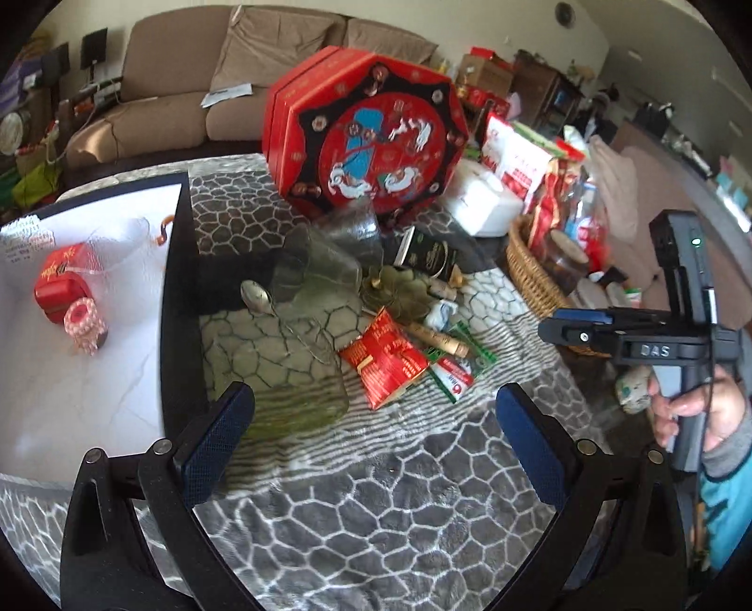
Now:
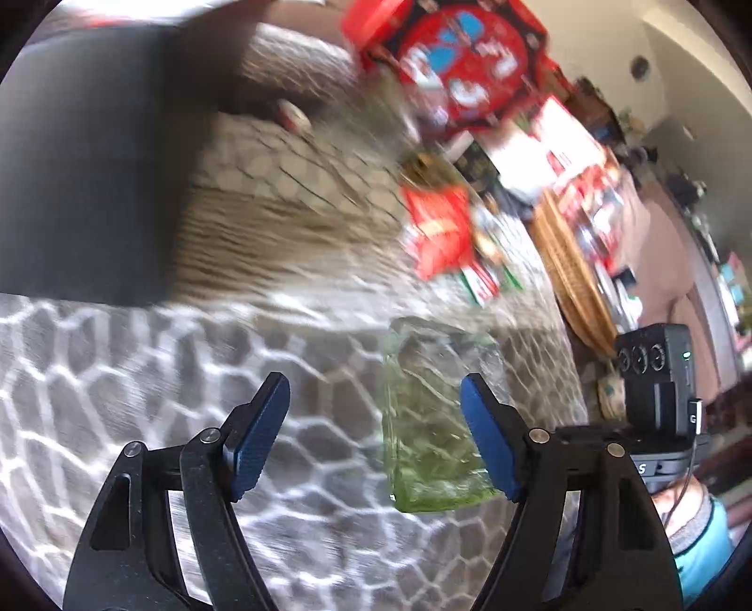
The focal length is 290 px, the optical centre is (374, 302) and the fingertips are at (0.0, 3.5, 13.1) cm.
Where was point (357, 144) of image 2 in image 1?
[318, 295]
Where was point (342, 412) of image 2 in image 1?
[353, 523]
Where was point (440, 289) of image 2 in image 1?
[413, 405]
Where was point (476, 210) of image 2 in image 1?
[432, 314]
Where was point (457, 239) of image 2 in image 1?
[415, 354]
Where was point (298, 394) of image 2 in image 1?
[322, 521]
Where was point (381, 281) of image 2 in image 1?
[361, 425]
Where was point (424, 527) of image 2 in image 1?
[430, 577]
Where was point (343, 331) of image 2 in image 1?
[340, 472]
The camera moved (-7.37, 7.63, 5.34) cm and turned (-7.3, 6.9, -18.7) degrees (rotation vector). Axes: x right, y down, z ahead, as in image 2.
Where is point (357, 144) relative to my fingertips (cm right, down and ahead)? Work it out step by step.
Same point in image 1: (318, 295)
Lens distortion: too large to triangulate
Depth ~ 22.5 cm
Right of the camera ~ -1.5 cm
Down from the camera ~ -13.6 cm
Offset = (right, down, depth) - fingertips = (-1.5, -13.6, 22.5) - (0.0, 3.5, 13.1) = (-1.5, -17.1, 9.4) cm
Between the fingers? no
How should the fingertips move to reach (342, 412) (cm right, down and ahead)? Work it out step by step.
Same point in image 1: (353, 523)
Lens distortion: too large to triangulate
Depth ~ 13.8 cm
Right of the camera ~ -1.6 cm
Down from the camera ~ 5.5 cm
Offset = (right, down, depth) - fingertips = (-1.6, 5.5, 13.8) - (0.0, 3.5, 13.1) = (-1.6, 2.0, 0.7) cm
Between the fingers? no
